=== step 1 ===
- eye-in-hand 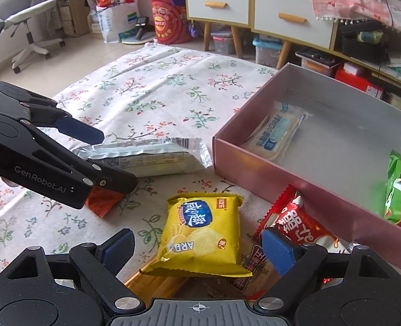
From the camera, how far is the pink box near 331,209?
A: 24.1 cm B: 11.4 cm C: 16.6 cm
C
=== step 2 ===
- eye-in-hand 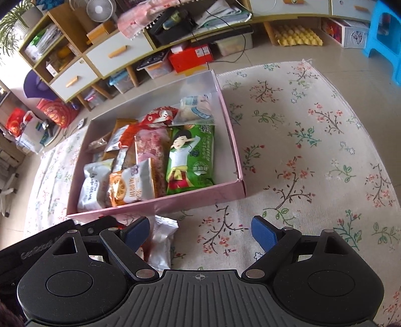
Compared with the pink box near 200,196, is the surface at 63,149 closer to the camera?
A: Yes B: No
B
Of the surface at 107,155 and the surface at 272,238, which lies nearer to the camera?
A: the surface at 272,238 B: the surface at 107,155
A
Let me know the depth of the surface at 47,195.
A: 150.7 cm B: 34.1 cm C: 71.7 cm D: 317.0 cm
B
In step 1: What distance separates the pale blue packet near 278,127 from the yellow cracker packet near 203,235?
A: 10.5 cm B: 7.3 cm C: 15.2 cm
C
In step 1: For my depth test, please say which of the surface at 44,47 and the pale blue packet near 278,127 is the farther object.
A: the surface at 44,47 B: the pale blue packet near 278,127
A
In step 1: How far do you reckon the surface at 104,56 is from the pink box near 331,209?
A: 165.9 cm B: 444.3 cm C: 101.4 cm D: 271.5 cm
A
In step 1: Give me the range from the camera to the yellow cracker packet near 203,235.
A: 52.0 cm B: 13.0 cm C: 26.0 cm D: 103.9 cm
B
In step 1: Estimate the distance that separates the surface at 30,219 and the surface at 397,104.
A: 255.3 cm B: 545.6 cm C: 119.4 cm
C
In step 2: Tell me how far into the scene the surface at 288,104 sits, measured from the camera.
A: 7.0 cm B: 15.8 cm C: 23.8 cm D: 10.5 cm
C
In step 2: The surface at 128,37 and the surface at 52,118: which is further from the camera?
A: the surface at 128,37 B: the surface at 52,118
B
